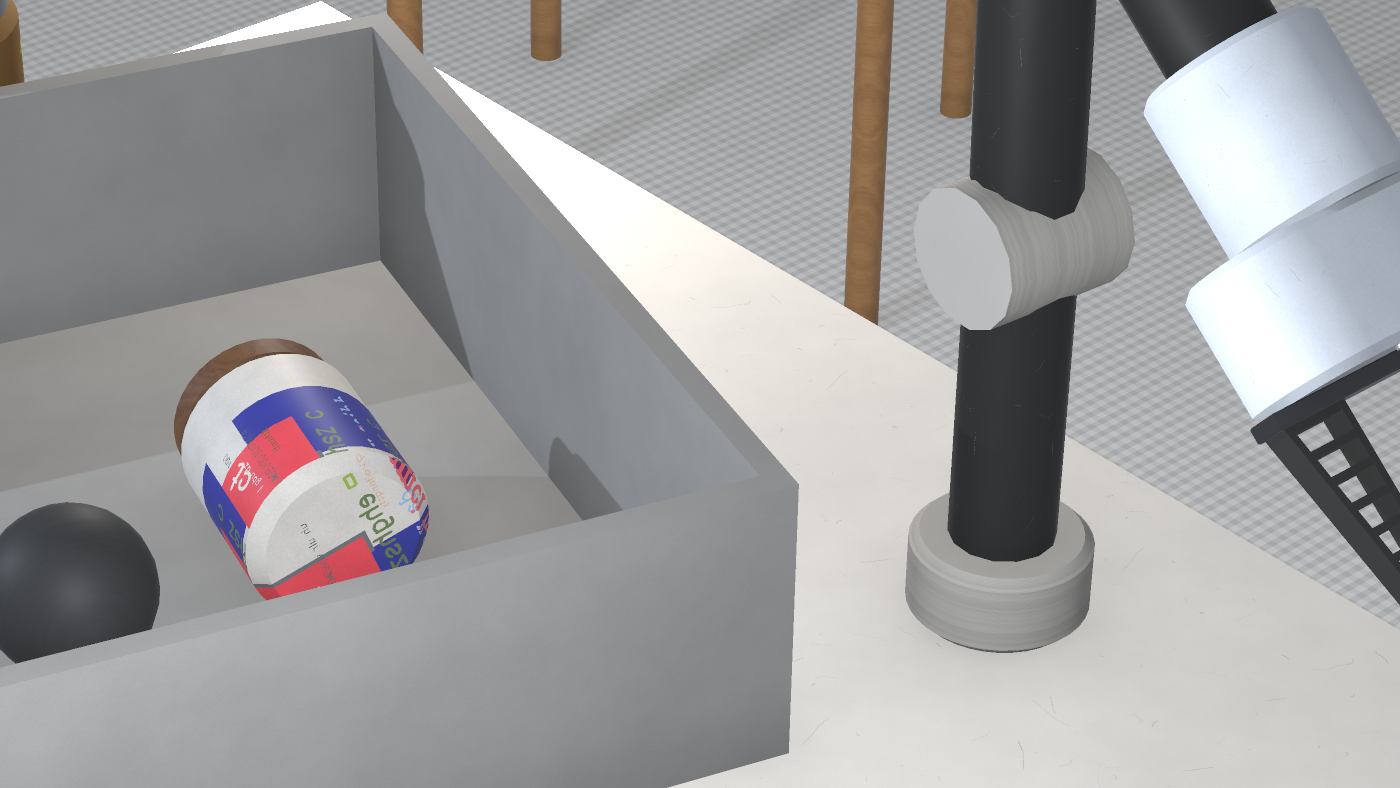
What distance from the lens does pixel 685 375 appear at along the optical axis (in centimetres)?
135.5

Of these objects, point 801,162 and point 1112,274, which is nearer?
point 1112,274

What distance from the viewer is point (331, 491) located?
54.54 inches

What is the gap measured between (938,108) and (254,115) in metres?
1.744

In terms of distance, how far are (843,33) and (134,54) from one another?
0.648 m

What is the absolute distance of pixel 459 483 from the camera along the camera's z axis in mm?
1502

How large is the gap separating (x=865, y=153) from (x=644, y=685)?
158.3 cm

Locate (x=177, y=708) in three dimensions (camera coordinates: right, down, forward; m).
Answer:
(-0.174, 0.105, 1.226)

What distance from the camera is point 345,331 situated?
159.9cm

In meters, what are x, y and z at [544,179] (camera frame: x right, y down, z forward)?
(-0.073, -0.100, 1.722)

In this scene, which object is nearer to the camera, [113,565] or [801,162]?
[113,565]

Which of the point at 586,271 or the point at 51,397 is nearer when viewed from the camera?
the point at 586,271

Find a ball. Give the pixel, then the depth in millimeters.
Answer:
(73, 581), 1345 millimeters

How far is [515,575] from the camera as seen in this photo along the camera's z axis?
126.1 cm

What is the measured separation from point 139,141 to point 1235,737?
21.00 inches

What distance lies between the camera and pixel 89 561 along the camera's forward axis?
4.427 feet

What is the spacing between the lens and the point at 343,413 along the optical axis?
141.3 centimetres

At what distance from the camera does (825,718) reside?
4.525 ft
